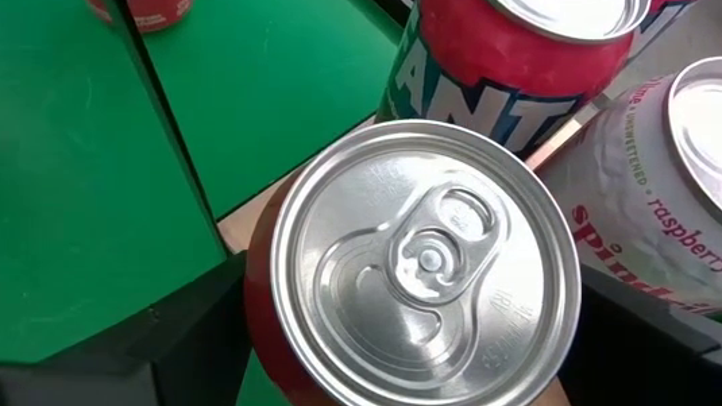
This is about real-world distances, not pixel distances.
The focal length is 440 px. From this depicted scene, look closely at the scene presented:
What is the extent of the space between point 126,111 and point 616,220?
0.261m

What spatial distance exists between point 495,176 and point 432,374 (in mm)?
39

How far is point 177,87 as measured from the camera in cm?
27.1

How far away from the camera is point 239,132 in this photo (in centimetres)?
26.6

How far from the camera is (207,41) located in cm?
28.8

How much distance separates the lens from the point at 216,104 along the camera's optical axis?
27.1cm

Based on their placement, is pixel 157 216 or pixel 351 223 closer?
pixel 351 223

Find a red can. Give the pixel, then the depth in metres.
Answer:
(421, 275), 0.072 metres

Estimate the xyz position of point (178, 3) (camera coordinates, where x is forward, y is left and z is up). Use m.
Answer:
(0.272, 0.115, 0.126)

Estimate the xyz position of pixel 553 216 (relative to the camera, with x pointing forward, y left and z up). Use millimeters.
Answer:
(81, -36, -2)

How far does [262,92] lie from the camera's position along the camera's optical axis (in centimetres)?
27.9

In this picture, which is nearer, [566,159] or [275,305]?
[275,305]

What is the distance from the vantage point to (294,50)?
11.66 inches

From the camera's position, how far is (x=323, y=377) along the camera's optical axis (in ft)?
0.216

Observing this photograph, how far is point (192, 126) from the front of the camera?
26.3cm

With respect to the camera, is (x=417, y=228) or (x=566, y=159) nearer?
(x=417, y=228)

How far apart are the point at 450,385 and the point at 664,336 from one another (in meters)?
0.032

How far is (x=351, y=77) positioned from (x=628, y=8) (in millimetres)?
200
